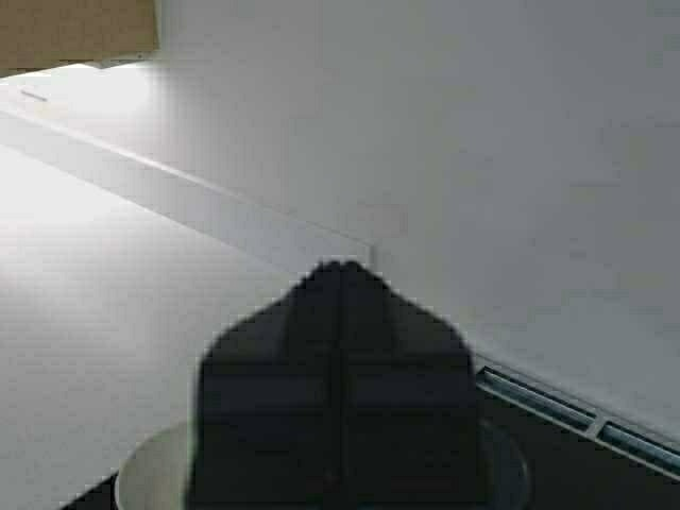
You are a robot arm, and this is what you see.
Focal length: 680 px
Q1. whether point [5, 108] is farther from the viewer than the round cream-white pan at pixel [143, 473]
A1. yep

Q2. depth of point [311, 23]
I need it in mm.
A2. From the lens, point [311, 23] is about 937 millimeters away.

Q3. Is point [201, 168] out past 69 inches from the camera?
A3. nope

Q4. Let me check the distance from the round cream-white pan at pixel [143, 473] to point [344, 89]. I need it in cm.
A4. The distance separating the round cream-white pan at pixel [143, 473] and point [344, 89] is roughly 54.3 centimeters.

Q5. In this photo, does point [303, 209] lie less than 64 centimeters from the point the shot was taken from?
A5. nope

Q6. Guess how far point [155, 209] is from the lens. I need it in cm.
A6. In this image, the depth of point [155, 209] is roughly 130.4 centimeters.

